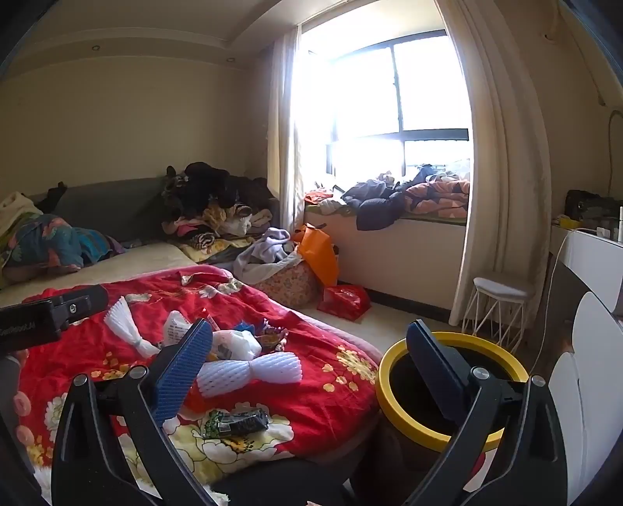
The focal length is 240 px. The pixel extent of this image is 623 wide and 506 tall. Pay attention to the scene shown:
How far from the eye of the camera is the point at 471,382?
0.062 metres

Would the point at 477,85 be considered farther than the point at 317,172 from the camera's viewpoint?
No

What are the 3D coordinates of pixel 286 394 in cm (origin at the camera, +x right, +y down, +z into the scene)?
(-3.2, 19.0, 28.8)

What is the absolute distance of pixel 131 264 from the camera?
1097mm

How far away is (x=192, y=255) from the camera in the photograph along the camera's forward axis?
161.8 centimetres

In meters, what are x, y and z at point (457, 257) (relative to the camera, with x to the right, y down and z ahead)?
(0.892, 0.012, 1.254)

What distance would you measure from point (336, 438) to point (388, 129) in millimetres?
2504

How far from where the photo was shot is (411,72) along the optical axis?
1.729 metres

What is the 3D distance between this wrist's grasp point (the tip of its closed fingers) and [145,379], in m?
0.091

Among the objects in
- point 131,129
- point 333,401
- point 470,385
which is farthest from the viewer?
point 131,129

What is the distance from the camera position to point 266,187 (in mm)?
2130

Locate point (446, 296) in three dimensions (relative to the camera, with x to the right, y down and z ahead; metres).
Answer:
(0.876, 0.266, 1.345)

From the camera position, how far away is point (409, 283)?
1530mm

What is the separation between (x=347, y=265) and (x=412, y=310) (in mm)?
621

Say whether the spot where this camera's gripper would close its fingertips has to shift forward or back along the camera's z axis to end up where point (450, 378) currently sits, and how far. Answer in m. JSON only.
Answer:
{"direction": "back", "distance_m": 0.059}

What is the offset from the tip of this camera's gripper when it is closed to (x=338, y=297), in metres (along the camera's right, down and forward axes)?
(0.194, 0.251, 1.470)

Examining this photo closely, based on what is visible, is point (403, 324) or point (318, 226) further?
point (318, 226)

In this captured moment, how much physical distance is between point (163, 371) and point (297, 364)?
0.875ft

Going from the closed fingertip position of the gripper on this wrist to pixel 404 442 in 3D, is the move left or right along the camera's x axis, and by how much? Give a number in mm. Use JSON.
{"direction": "right", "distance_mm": 128}

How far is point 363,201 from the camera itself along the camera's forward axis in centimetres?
166.6

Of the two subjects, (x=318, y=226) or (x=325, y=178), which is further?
(x=325, y=178)

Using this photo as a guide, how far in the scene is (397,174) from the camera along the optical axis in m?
2.102

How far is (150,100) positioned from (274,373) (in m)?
2.914

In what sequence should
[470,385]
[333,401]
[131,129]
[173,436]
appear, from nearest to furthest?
[470,385]
[173,436]
[333,401]
[131,129]

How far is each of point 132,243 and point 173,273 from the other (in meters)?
1.342

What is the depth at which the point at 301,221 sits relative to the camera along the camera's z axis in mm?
2119

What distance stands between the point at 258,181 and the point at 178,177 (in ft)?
2.536
